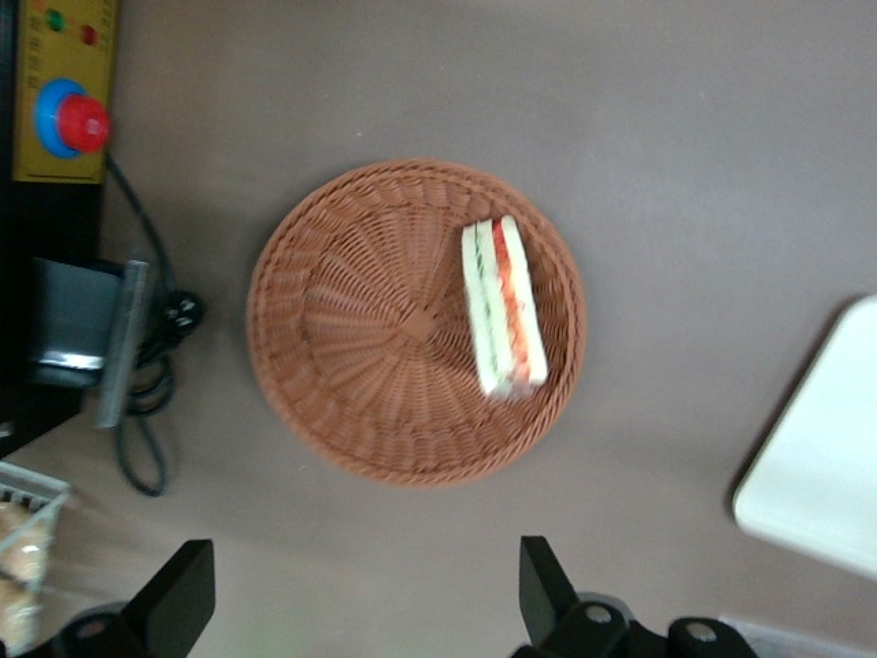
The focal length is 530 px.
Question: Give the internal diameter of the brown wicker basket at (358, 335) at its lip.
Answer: 27.2cm

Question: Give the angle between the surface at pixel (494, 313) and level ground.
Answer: 44°

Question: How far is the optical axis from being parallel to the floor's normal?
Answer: 14°

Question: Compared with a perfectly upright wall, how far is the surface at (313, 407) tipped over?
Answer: 47°

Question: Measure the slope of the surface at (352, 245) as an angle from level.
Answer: 11°

